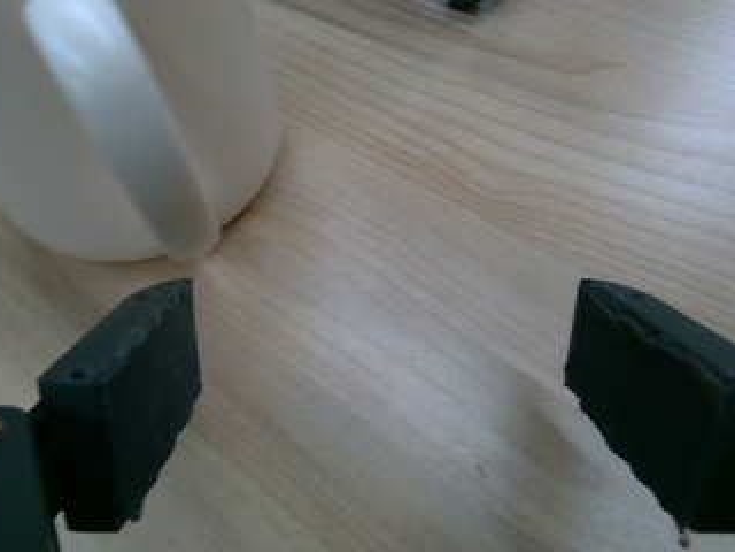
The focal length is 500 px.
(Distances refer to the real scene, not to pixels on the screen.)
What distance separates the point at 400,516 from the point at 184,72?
0.107 meters

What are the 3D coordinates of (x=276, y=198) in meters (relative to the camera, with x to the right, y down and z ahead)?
(-0.028, -0.023, 0.150)

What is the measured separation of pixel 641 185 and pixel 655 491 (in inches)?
3.92

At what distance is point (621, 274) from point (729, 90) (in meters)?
0.086

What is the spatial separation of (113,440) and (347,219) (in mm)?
94

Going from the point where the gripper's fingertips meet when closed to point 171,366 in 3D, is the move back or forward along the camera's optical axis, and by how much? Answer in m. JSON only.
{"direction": "back", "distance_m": 0.033}

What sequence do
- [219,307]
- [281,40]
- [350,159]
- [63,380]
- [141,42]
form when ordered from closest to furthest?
[63,380] → [141,42] → [219,307] → [350,159] → [281,40]

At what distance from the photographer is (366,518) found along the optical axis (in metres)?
0.104

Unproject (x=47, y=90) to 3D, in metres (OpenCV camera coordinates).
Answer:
(-0.065, -0.037, 0.097)

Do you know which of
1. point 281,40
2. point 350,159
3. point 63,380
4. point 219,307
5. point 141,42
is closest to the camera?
point 63,380

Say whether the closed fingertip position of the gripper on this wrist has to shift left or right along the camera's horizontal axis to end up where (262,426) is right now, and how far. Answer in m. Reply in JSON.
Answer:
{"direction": "left", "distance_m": 0.027}

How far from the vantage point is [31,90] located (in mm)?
96

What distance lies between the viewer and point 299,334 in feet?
0.414

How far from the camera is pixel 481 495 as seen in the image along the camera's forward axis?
0.346 feet

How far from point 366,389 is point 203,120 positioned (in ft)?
0.247

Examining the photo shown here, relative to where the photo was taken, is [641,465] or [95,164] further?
[95,164]

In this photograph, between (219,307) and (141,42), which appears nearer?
(141,42)

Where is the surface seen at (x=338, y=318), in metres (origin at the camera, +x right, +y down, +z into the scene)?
(-0.008, 0.011, 0.128)

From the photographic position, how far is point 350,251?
13.9 cm

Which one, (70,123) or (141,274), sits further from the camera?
(141,274)

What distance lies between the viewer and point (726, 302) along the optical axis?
12.7 centimetres

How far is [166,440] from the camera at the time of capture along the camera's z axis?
7.7cm

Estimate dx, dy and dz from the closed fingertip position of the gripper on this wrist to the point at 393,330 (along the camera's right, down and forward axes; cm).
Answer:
(0.4, 0.7, 1.3)

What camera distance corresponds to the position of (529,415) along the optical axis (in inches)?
4.48

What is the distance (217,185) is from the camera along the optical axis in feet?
0.426

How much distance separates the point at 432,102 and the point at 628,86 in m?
0.065

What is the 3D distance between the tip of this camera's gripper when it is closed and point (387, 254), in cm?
2.8
